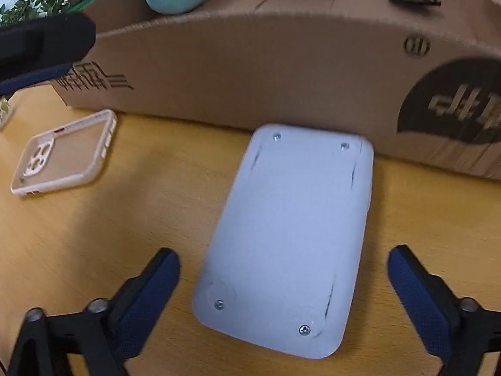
Distance of the phone case at (67, 156) from the lens? Answer in centimetres. Tell me briefly.
Answer: Around 19.1 centimetres.
How wide is the white case at (278, 275) from the gripper's point of view? Answer in centimetres. Answer in a sentence.
Answer: It's about 6.3 centimetres across.
